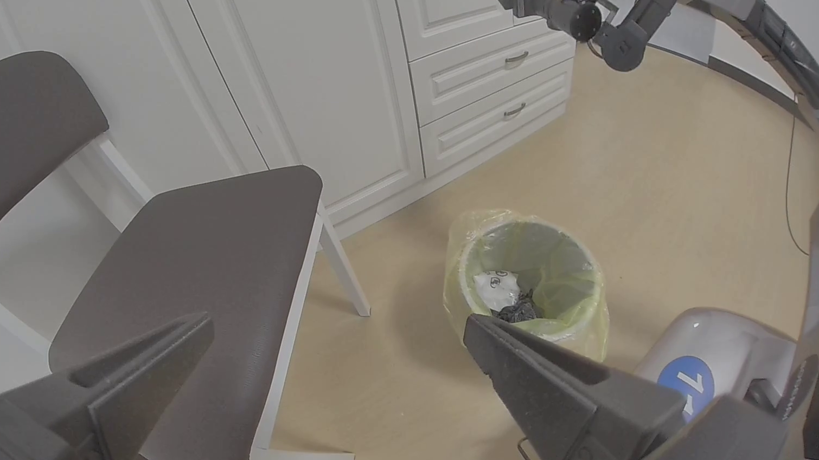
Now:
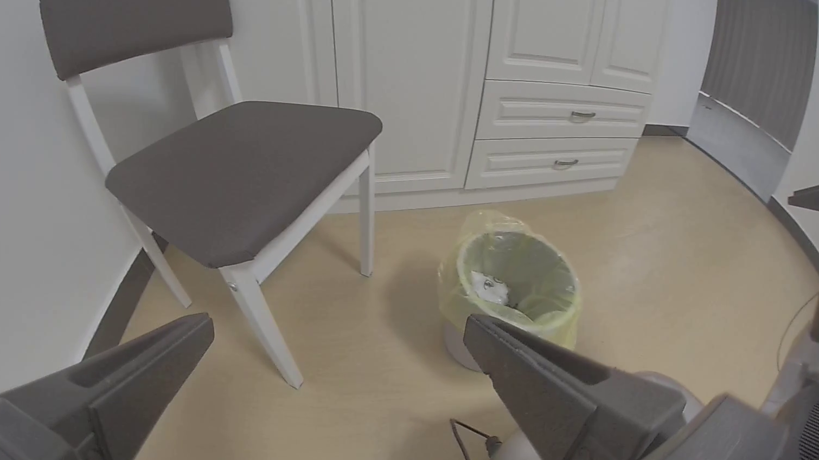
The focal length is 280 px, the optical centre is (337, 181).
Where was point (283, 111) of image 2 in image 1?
[201, 199]
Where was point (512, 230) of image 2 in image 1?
[502, 222]
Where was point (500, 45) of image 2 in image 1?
[412, 20]
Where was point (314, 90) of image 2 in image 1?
[226, 146]
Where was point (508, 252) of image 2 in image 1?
[504, 244]
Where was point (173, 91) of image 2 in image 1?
[84, 201]
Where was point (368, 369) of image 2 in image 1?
[412, 415]
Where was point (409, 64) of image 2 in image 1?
[322, 79]
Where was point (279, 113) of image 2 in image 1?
[197, 205]
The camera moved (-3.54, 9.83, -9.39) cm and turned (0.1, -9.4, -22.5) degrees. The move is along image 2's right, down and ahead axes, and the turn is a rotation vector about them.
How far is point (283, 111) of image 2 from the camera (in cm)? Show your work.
Match in image 1: (201, 199)
Lens distortion: too large to triangulate
Estimated depth ≈ 55.0 cm
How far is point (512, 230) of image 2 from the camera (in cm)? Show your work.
Match in image 1: (502, 222)
Lens distortion: too large to triangulate
Estimated depth ≈ 49.6 cm
